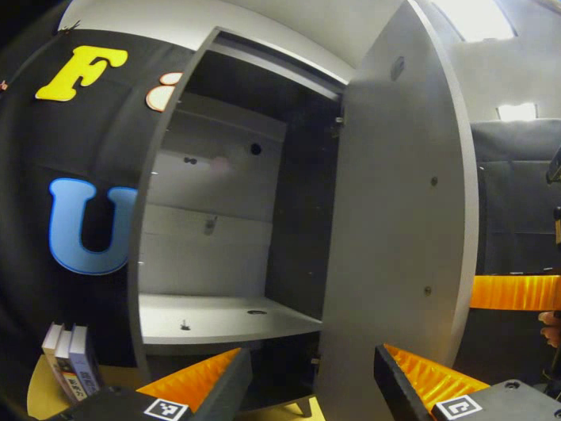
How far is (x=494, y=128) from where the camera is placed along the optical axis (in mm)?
1127

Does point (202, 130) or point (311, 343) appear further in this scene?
point (202, 130)

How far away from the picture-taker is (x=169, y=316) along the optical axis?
398mm

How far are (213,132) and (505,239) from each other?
1.493 meters

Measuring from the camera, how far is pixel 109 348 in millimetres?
555

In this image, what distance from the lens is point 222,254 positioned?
65.9 cm

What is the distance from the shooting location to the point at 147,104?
732 millimetres

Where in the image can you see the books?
[70, 362]

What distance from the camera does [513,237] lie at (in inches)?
38.39

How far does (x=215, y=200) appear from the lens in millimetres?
666

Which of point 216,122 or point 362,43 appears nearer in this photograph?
point 216,122

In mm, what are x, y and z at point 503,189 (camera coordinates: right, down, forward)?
(1290, -183, 1057)

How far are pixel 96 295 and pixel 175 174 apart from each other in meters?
0.478

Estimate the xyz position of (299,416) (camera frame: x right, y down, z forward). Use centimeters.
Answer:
(2.7, 59.6, 44.4)

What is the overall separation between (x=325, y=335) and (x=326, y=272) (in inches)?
5.70

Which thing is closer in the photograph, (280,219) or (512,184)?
(280,219)

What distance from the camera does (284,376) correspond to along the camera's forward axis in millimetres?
477

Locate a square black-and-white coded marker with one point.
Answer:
(166, 409)

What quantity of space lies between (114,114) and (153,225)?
18.88 inches
